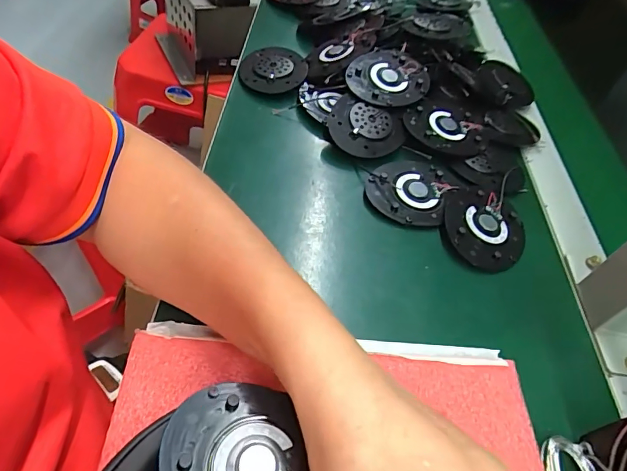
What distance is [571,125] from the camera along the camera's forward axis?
107.0cm

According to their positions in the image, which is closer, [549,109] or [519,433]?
[519,433]

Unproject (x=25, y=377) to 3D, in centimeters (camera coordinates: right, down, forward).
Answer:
(-14.0, 6.9, 20.9)

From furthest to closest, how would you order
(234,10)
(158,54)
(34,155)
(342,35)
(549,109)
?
(549,109) → (158,54) → (234,10) → (342,35) → (34,155)

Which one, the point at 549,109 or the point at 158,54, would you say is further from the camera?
the point at 549,109

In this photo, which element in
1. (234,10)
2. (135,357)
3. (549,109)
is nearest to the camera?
(135,357)

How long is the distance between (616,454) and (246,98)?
38.5 centimetres

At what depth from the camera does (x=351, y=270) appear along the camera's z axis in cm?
31.3

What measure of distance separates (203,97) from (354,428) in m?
0.82

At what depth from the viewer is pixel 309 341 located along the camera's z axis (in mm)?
183

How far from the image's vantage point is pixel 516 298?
1.071 feet

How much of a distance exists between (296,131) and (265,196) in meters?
0.09

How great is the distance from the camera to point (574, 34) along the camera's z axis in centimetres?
86.1

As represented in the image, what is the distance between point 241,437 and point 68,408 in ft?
0.42

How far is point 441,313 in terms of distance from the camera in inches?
12.05

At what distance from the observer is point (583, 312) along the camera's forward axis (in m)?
0.33

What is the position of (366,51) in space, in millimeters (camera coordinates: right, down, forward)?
(54, -187, 442)

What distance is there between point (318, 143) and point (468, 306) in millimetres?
194

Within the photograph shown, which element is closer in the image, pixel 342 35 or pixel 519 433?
pixel 519 433

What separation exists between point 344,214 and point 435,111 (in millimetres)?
151

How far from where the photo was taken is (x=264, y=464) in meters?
0.19

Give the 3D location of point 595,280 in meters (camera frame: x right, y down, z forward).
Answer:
(0.205, 0.033, 0.320)

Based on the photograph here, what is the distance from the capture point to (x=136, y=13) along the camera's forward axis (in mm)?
1508
